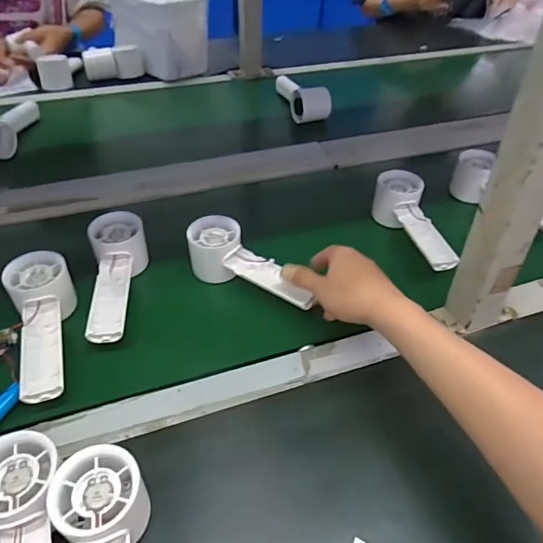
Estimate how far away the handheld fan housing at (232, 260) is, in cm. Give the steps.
Endpoints: (209, 215), (308, 310)
Actual span ≈ 15.0 cm
Apparent span = √((308 - 209)² + (310 - 215)²) = 137 px
Focal length ≈ 460 px
Depth = focal length × actual span / apparent span = 460 × 15.0 / 137 = 50.4 cm
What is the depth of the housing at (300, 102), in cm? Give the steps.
Endpoints: (277, 92), (329, 92)
Actual span ≈ 9.8 cm
Apparent span = 329 - 277 = 52 px
Depth = focal length × actual span / apparent span = 460 × 9.8 / 52 = 86.7 cm
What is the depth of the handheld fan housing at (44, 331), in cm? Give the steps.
Endpoints: (32, 251), (55, 398)
Actual span ≈ 14.1 cm
Apparent span = √((55 - 32)² + (398 - 251)²) = 149 px
Depth = focal length × actual span / apparent span = 460 × 14.1 / 149 = 43.5 cm
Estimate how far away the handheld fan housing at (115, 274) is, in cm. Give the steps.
Endpoints: (119, 211), (115, 342)
Actual span ≈ 13.7 cm
Apparent span = √((119 - 115)² + (342 - 211)²) = 131 px
Depth = focal length × actual span / apparent span = 460 × 13.7 / 131 = 48.1 cm
